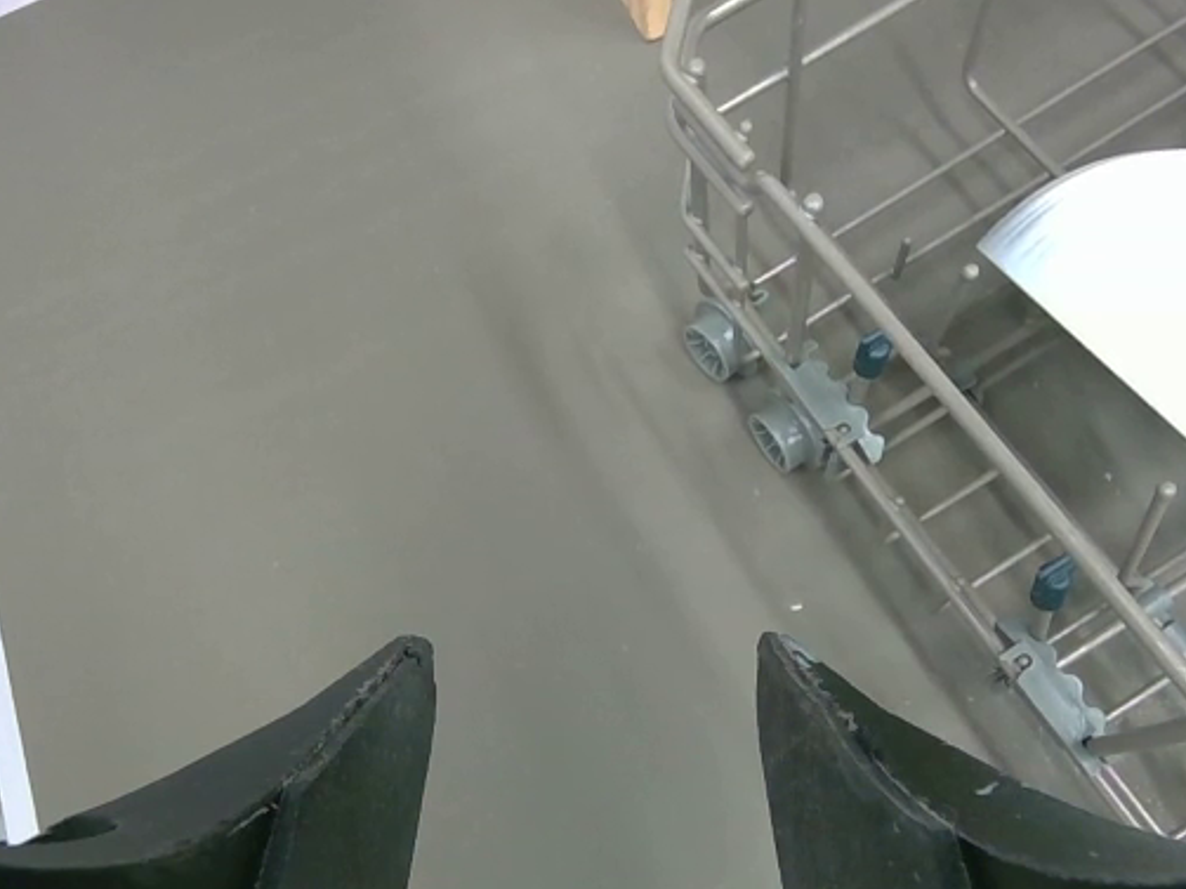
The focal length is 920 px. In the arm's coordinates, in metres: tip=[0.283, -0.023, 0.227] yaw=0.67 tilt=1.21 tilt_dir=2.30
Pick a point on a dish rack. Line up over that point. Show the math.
Dish rack: at (1142, 67)
Going straight down, the gripper lands at: (681, 773)
Error right in the picture ≈ 0.211 m
Error up in the picture ≈ 0.297 m
Picture right, in the arm's axes = (cos(yaw), sin(yaw)) = (cos(0.67), sin(0.67)) = (0.784, 0.621)
Picture up, in the arm's axes = (-sin(yaw), cos(yaw)) = (-0.621, 0.784)
Move = error right × picture right + error up × picture up = 0.211 × (0.784, 0.621) + 0.297 × (-0.621, 0.784) = (-0.019, 0.364) m
Target = tip + move = (0.283, -0.023) + (-0.019, 0.364) = (0.264, 0.341) m
Distance to move = √((-0.019)² + 0.364²) = 0.364 m
Already lined up (within 0.02 m)? 0.364 ≥ 0.02, so no
